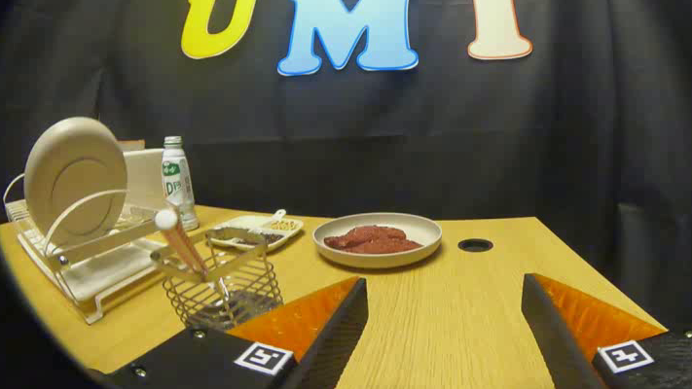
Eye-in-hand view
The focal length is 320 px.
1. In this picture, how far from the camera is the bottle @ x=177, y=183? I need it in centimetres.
55
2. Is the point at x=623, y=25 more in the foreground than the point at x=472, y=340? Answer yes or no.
no
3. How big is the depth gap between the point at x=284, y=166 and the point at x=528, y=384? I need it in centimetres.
62
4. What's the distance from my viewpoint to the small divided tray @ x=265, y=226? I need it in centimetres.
59
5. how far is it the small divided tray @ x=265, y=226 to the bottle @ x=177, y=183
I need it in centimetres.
20
